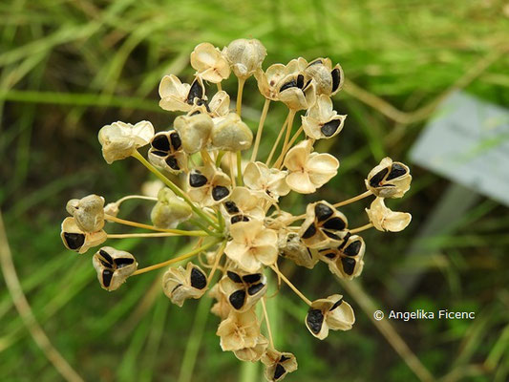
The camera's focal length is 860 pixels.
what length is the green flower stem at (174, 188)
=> 0.5in
